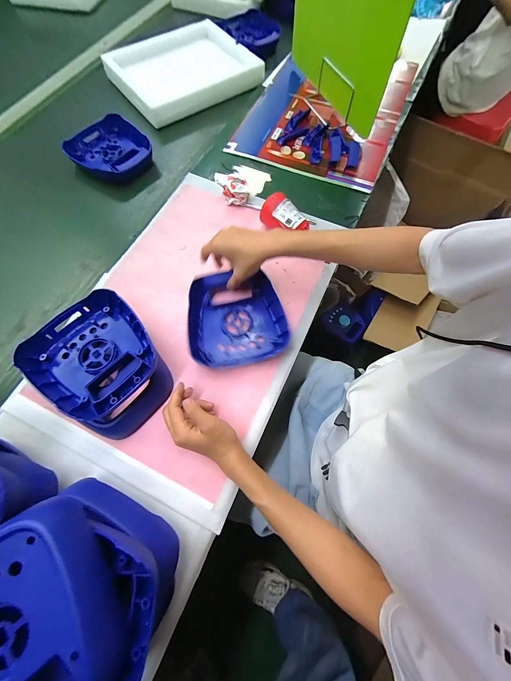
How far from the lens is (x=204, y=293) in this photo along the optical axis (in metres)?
0.48

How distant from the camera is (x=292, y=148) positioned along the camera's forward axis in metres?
0.66

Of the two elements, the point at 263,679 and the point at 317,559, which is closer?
the point at 317,559

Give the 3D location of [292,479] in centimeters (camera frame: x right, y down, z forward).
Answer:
(7.0, 26.3, 49.7)

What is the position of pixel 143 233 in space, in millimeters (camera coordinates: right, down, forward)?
(-237, -226, 555)

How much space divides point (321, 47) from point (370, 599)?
1435 millimetres

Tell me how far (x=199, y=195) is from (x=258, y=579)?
4.067 ft

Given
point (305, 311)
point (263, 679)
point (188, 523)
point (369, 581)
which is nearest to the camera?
point (369, 581)

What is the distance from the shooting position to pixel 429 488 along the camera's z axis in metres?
0.26

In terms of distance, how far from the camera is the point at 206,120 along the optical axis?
27.09 inches

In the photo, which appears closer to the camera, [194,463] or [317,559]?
[317,559]

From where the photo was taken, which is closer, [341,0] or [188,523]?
[188,523]

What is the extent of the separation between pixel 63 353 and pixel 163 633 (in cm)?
41.5

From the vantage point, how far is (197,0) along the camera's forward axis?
815mm

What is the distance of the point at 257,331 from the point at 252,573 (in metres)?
0.97

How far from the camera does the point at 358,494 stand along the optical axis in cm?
34.1

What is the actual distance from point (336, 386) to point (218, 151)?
0.63 metres

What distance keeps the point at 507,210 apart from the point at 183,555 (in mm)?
1481

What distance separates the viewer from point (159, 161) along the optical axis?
644mm

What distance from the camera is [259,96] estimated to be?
28.24 inches

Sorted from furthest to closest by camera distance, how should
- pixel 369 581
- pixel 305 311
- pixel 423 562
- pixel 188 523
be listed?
1. pixel 305 311
2. pixel 188 523
3. pixel 369 581
4. pixel 423 562

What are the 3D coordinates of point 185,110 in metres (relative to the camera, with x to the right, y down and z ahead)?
(-0.181, -0.592, 0.674)

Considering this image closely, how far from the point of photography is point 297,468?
1.674 ft
